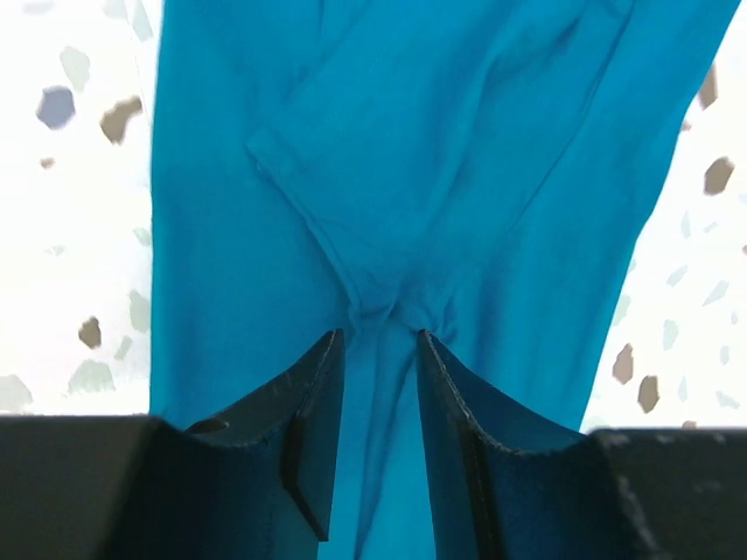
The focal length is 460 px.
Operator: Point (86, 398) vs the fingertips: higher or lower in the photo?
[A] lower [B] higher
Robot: A
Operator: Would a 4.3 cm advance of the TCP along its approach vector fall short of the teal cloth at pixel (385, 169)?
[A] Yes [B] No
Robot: A
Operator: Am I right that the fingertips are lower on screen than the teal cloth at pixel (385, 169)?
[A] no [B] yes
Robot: B
